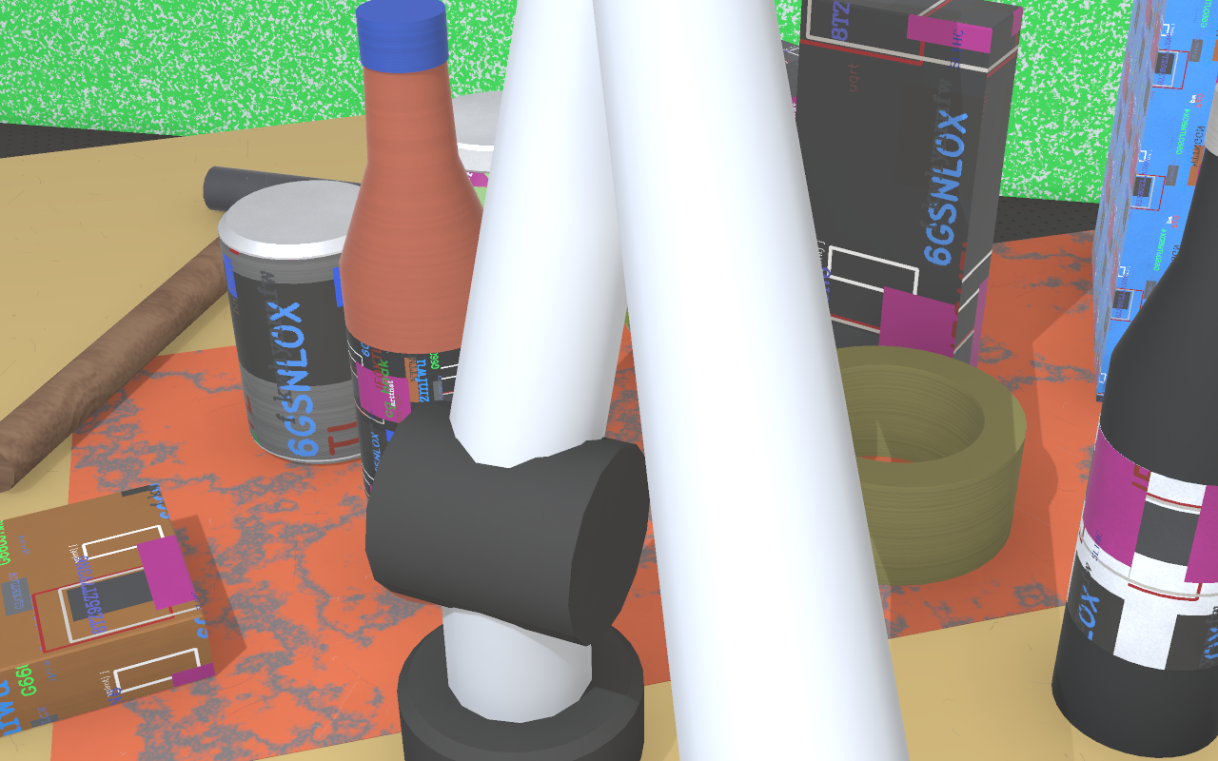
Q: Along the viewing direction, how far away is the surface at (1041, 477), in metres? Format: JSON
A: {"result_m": 0.677}
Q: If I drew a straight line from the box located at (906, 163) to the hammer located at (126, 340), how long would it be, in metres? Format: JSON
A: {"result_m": 0.380}
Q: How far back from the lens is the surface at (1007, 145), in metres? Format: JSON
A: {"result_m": 3.073}
